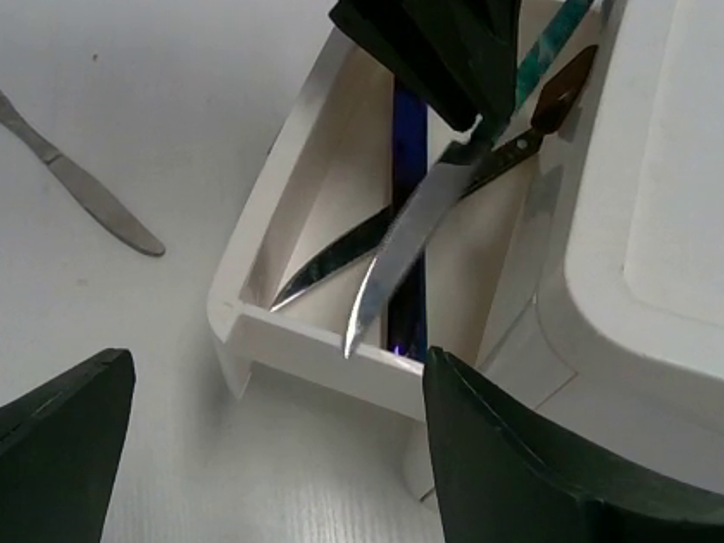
More than 34 centimetres between the camera and the surface at (x=88, y=271)? (yes/no)
Yes
Distance, the surface at (x=514, y=505) to the surface at (x=14, y=469)? Roughly is fine.
7 centimetres
Checking: how far is the surface at (x=528, y=362) from my camera right now? Roughly is fine.
21 centimetres
For this photo, is the surface at (x=635, y=423) or the surface at (x=14, y=469) closer to the camera?
The surface at (x=14, y=469)
please estimate depth for the surface at (x=590, y=390)
Roughly is fine.
20 centimetres
